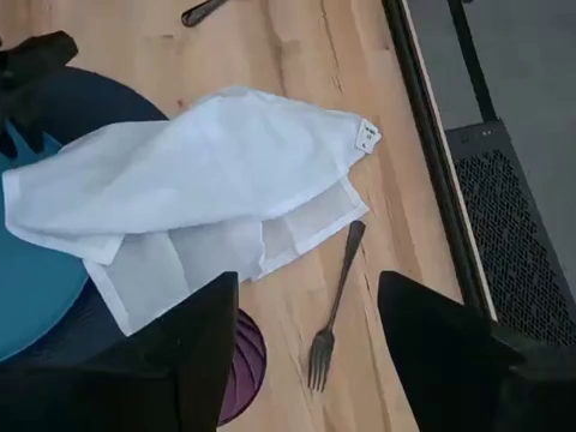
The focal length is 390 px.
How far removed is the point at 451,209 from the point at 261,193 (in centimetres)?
26.4

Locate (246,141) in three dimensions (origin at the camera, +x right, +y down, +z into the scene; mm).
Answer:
(-49, -87, 452)

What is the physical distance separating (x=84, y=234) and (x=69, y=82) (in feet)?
0.631

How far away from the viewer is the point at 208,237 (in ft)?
1.472

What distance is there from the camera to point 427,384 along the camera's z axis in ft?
0.264

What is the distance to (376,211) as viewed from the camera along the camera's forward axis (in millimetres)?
514

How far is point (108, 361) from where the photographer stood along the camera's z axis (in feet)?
0.188

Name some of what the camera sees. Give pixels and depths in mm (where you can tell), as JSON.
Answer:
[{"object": "fork", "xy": [333, 315], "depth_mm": 465}, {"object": "cup", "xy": [243, 359]}]

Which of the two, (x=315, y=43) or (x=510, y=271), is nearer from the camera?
(x=315, y=43)

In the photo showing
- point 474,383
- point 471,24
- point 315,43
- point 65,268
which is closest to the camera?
point 474,383

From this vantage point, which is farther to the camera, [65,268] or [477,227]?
[477,227]

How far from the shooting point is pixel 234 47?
0.514m

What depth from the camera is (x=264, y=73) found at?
0.517m

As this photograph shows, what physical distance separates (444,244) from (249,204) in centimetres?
27.4

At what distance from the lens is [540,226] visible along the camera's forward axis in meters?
0.850

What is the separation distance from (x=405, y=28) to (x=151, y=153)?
0.417m

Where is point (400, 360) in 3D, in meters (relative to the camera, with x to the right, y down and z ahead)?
(0.026, 0.034, 0.093)

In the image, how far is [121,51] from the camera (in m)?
0.473
